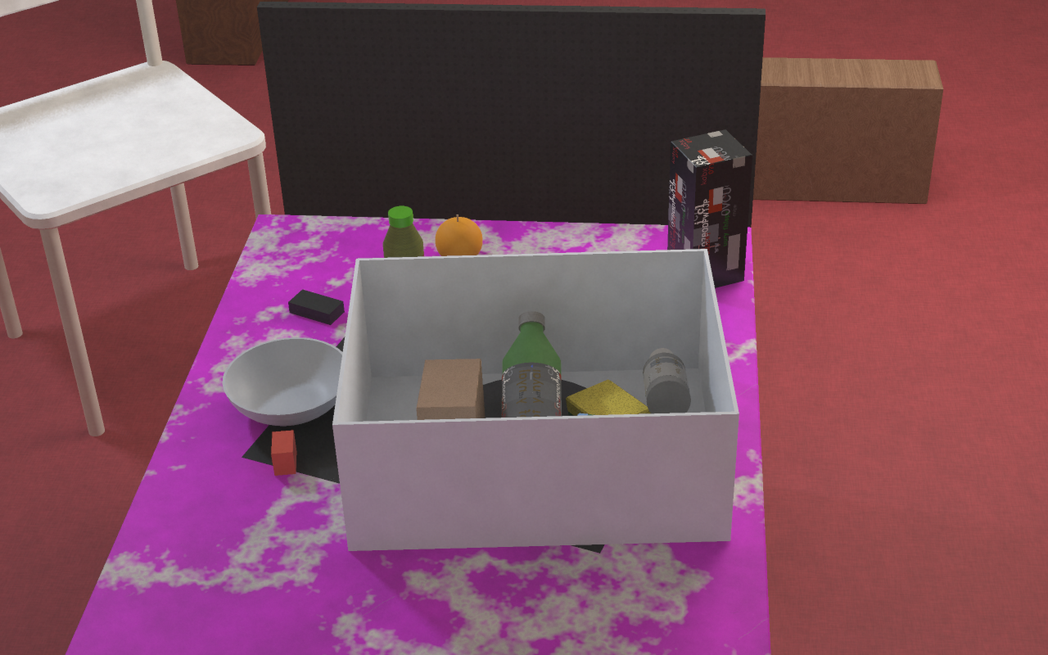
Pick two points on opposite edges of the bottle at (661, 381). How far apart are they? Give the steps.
Real size: about 4.5 cm
Opposite edges: (645, 383), (686, 378)
Apparent size = sqrt((686 - 645)^2 + (383 - 378)^2) = 41 px
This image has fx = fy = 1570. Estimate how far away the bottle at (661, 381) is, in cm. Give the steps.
Distance = focal length * real size / apparent size = 1570 * 4.5 / 41 = 172.3 cm
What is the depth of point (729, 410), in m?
1.59
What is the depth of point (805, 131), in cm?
327.1
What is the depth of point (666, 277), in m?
1.80
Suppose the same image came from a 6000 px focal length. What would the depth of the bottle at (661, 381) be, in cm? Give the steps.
Distance = focal length * real size / apparent size = 6000 * 4.5 / 41 = 658.5 cm
